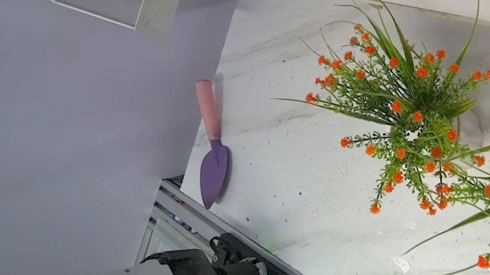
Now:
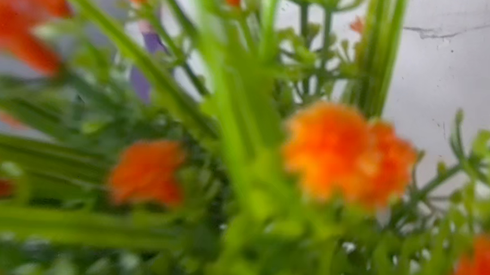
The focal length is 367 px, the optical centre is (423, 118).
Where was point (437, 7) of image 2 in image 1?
hidden
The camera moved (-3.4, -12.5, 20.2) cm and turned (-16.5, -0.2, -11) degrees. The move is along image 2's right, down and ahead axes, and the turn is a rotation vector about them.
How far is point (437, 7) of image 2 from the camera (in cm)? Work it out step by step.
In image 1: hidden, so can't triangulate
Depth ≈ 27.5 cm
